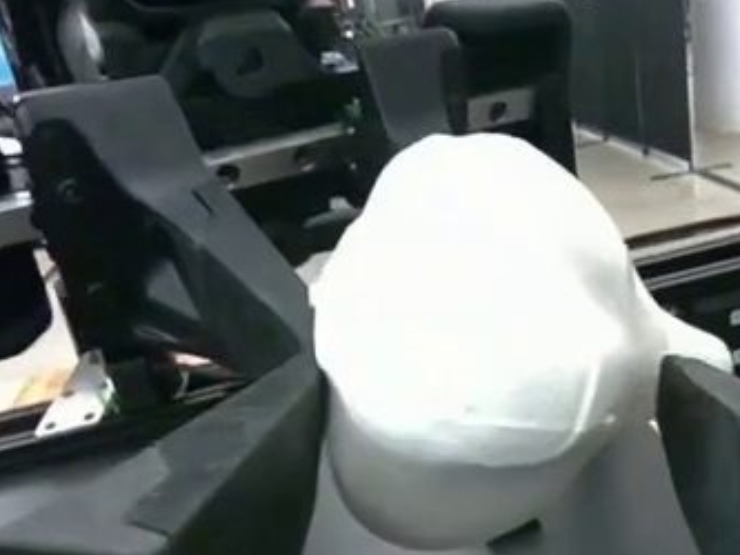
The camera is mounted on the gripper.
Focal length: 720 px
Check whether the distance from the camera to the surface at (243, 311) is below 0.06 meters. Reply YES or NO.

NO

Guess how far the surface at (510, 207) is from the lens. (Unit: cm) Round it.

9 centimeters

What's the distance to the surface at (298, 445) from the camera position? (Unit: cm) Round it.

9 centimeters

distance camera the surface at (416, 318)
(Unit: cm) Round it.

9 centimeters

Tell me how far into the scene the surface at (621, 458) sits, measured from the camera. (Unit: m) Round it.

0.45 meters

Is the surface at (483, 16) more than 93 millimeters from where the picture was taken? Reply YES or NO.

YES

